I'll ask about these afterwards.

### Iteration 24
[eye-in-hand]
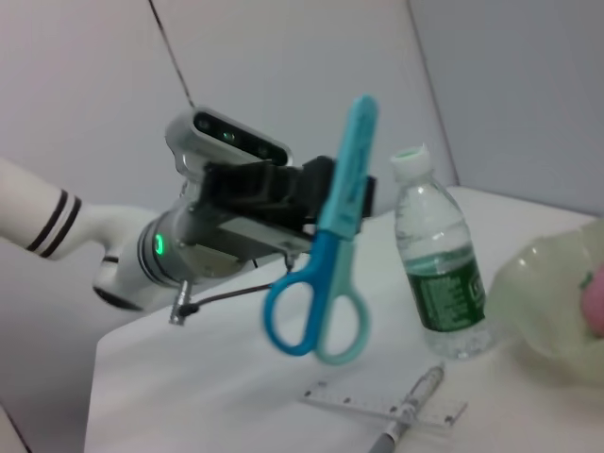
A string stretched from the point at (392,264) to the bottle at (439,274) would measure 10.2 in.
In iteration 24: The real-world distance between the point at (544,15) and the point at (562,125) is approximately 4.9 in.
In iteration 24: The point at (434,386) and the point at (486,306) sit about 3.0 in from each other.

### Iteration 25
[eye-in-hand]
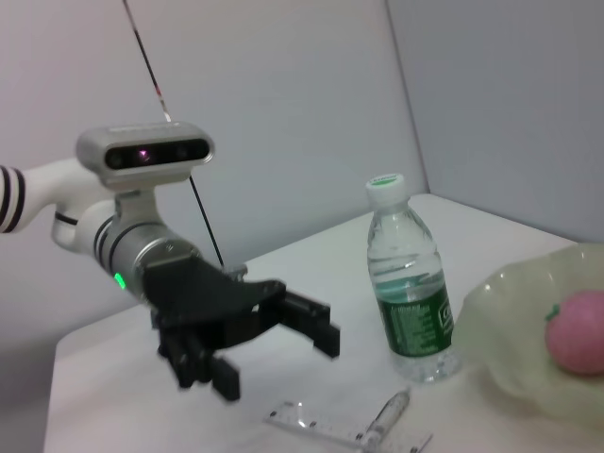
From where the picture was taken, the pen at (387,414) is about 17.8 in away.
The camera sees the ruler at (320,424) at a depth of 18.4 in.
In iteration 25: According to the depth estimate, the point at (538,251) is 25.7 in from the camera.

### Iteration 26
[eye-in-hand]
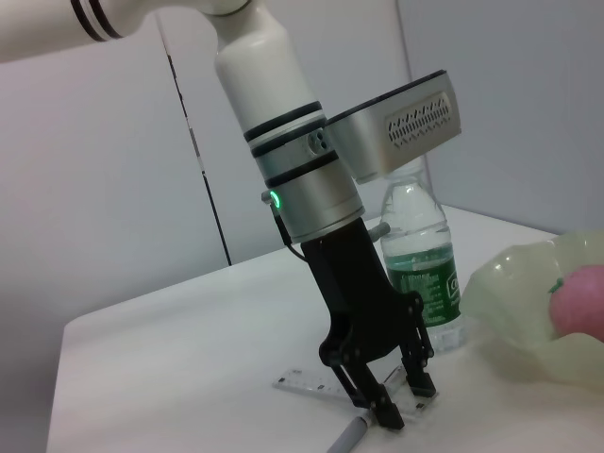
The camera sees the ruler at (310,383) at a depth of 19.4 in.

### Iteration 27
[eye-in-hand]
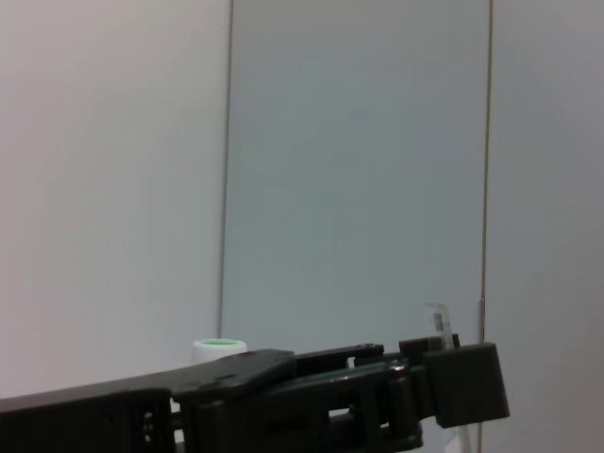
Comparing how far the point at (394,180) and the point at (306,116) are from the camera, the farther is the point at (306,116).
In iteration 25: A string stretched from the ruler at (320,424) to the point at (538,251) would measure 13.4 in.
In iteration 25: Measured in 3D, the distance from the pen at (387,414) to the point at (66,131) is 22.6 in.
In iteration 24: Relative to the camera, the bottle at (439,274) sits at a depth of 18.1 in.
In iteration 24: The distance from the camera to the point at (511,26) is 26.2 in.
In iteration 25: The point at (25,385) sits 32.0 in from the camera.
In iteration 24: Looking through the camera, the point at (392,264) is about 28.3 in away.
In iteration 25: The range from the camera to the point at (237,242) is 35.3 in.
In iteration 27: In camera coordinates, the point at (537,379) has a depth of 17.6 in.
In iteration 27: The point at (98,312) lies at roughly 27.9 in from the camera.
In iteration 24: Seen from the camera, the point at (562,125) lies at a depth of 25.8 in.
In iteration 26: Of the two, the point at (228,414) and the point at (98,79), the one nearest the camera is the point at (228,414).
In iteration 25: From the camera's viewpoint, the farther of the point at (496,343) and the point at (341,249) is the point at (341,249).
